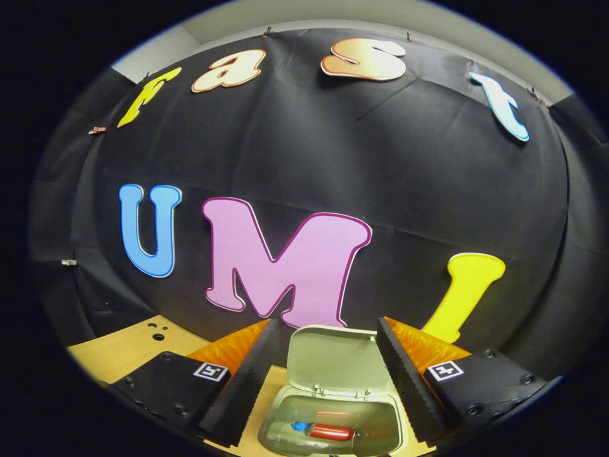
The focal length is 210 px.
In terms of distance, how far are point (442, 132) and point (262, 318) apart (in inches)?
23.59

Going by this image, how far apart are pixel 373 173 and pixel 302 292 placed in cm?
28.9

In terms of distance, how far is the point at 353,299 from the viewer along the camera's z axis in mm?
366

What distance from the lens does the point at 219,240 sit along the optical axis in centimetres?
41.2

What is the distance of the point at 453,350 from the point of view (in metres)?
0.066

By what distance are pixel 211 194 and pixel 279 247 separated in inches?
7.86

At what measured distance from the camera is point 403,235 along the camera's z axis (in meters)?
0.325

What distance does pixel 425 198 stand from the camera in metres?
0.307

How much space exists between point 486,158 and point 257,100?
499 mm

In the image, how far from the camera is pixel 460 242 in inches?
11.68

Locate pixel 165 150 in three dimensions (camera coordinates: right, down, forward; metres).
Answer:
(-0.388, -0.242, 0.417)

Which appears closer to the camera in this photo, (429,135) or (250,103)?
(429,135)

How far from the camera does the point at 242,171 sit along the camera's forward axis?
0.380m

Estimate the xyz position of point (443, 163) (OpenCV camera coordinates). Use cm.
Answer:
(24.7, -13.9, 28.9)

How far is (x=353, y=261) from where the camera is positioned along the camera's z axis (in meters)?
0.354

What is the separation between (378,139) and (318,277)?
0.309m

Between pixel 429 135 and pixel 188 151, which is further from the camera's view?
pixel 188 151

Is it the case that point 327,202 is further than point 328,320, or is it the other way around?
point 328,320

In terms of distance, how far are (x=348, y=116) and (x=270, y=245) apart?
31.6 centimetres

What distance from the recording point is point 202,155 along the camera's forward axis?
0.397 m

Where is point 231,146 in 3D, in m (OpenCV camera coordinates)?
(-0.159, -0.194, 0.379)
